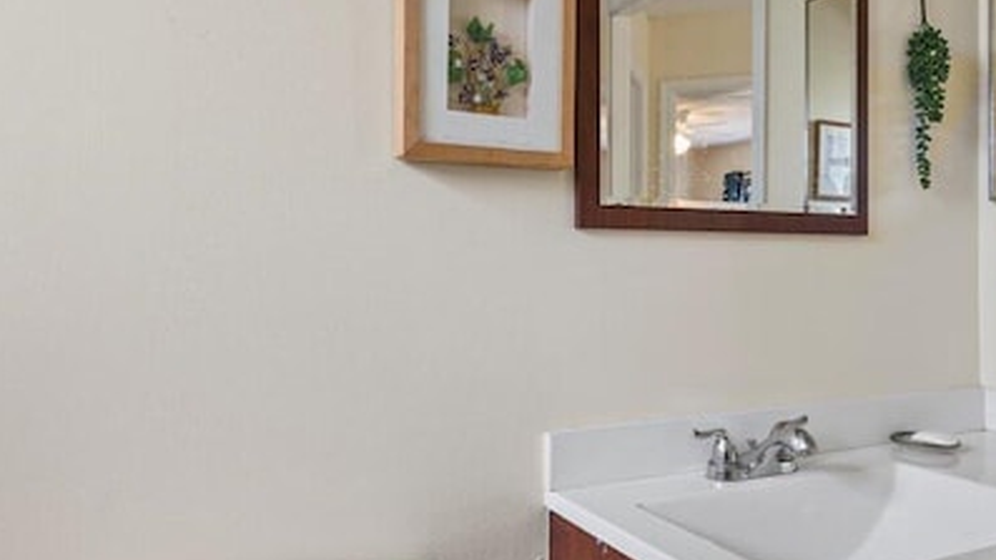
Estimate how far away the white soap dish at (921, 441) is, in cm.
130.2
